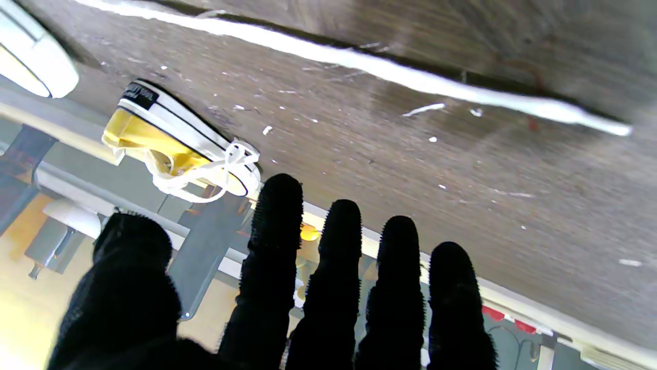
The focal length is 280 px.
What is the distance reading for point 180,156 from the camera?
0.929 feet

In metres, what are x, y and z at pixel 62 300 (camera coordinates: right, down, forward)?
(-0.462, 0.183, 0.499)

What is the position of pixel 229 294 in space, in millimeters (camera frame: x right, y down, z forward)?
(-151, 161, 474)

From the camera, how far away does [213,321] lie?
0.467 m

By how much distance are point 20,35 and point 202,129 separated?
0.145 m

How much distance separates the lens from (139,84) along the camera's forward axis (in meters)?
0.245

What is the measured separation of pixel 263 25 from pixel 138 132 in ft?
0.609

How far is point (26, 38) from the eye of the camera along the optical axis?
215mm

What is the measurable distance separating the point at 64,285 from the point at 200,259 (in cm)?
26.6

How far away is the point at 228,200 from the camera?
512 mm

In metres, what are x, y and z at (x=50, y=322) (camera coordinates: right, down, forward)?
(-0.475, 0.219, 0.488)

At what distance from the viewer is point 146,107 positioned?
0.243 m

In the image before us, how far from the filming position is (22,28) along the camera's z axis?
21.0cm

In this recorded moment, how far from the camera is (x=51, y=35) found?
24.9 centimetres

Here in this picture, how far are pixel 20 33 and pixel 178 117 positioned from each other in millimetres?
123

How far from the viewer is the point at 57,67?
0.247 metres
